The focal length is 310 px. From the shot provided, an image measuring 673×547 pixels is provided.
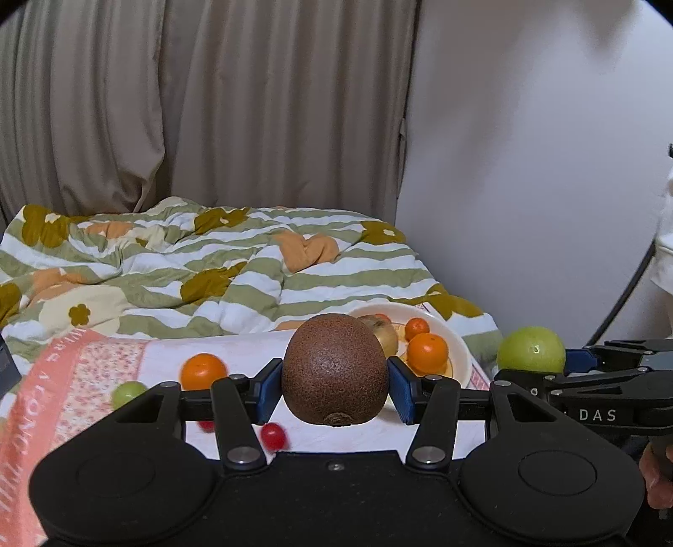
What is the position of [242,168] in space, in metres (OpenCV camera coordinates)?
(-0.437, -0.577, 1.337)

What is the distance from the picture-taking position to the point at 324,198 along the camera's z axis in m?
1.54

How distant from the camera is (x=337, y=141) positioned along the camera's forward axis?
138.0cm

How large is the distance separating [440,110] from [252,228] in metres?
0.88

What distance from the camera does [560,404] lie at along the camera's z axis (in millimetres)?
123

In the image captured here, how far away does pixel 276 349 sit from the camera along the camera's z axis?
16.60 inches

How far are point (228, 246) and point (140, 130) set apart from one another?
2.223 ft

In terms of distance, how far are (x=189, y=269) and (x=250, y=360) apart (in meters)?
0.58

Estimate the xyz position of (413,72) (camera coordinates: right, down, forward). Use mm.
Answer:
(353, -1010, 1151)

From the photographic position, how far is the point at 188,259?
918 millimetres

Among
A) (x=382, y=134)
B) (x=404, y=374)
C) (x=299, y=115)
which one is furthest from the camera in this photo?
(x=382, y=134)

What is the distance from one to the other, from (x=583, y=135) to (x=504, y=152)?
296 millimetres

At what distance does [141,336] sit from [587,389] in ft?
2.51

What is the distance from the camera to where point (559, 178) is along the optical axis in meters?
0.63

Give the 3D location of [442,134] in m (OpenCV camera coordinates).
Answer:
(0.414, -0.622, 1.067)

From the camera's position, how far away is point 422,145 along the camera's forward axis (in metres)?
1.21

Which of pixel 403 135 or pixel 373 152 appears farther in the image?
pixel 373 152

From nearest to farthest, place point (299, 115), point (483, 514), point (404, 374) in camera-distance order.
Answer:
point (483, 514) < point (404, 374) < point (299, 115)

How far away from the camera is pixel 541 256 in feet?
2.41

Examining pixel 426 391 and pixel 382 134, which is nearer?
pixel 426 391

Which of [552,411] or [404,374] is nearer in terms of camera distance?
[552,411]

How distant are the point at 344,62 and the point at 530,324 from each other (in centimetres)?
129.4

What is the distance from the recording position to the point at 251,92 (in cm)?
112.6
